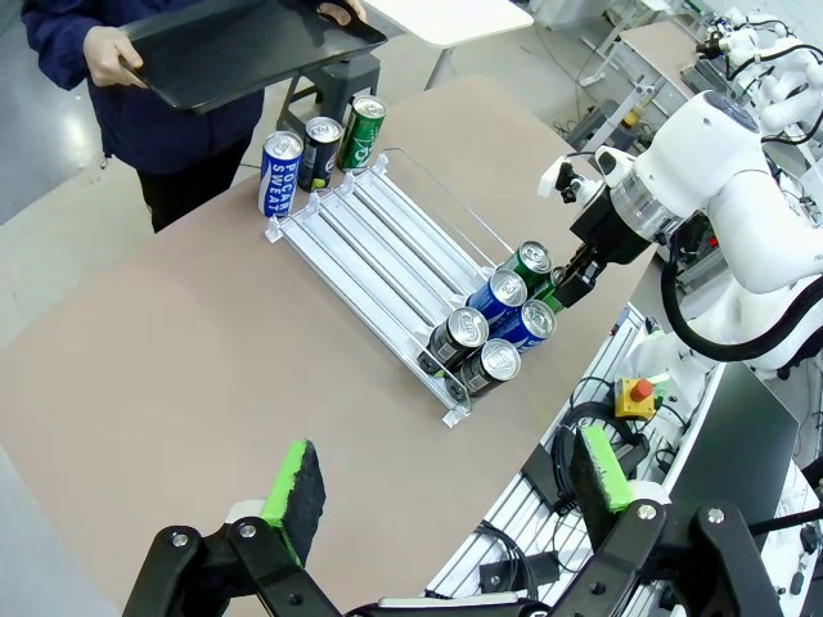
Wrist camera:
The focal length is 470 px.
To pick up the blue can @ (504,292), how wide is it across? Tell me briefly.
Looks like 6.7 cm.
